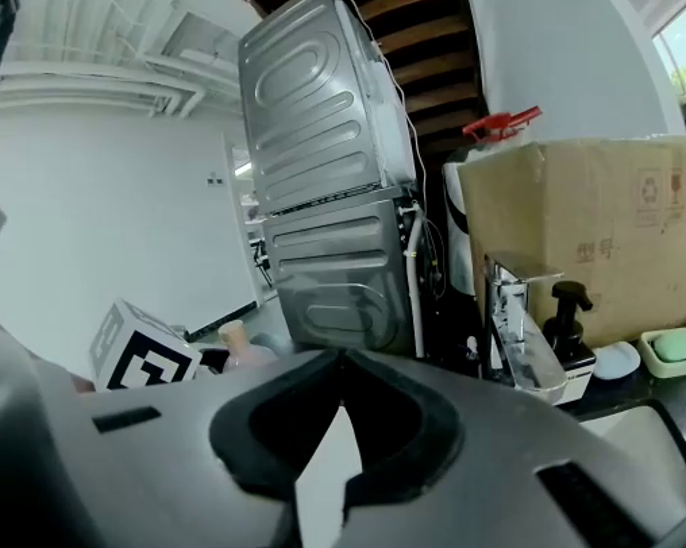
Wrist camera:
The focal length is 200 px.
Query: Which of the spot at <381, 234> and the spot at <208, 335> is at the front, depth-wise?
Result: Comparing the spot at <381, 234> and the spot at <208, 335>, the smaller distance from the camera belongs to the spot at <381, 234>.
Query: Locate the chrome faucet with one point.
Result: <511, 335>
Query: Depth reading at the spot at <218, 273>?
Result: From the lens, the spot at <218, 273> is about 75.0 inches away.
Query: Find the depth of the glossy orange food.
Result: I'd need a view that shows the glossy orange food, and this one doesn't.
